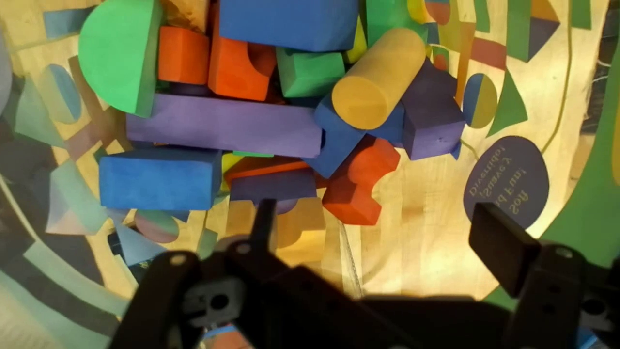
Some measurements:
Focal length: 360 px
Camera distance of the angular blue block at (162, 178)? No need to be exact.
about 0.25 metres

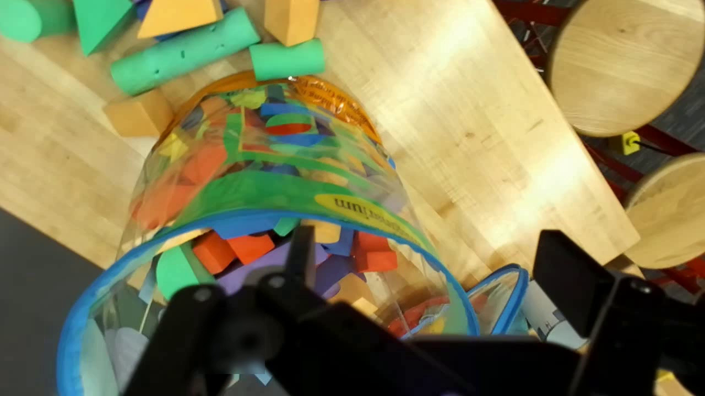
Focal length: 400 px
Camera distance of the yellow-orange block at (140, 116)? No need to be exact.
about 0.40 metres

